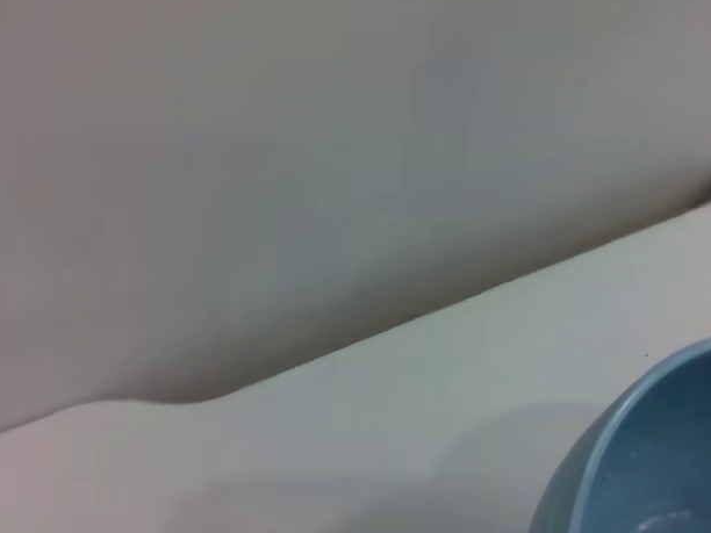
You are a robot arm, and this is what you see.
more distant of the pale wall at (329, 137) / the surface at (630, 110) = The surface at (630, 110)
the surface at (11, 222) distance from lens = 24 cm
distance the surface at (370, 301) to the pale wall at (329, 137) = 11 cm
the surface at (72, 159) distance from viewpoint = 23 cm
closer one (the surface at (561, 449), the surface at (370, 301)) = The surface at (561, 449)
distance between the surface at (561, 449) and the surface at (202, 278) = 17 cm
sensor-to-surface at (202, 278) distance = 29 cm
